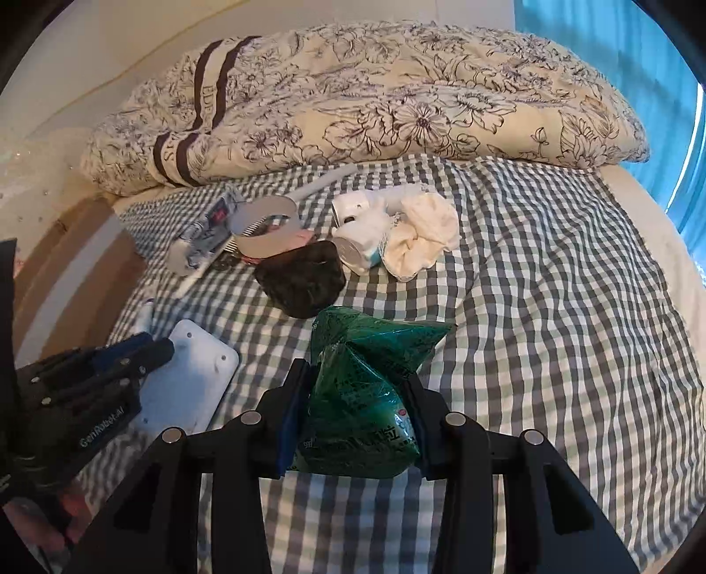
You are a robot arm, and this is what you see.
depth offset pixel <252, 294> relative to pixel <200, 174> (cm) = -17.6
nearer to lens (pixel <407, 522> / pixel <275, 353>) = pixel <407, 522>
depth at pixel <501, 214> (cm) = 27.1
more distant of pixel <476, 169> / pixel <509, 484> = pixel <476, 169>
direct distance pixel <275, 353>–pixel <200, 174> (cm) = 43.9
